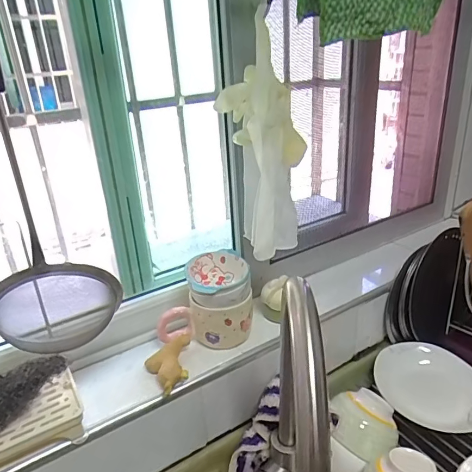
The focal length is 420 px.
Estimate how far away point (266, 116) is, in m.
0.461
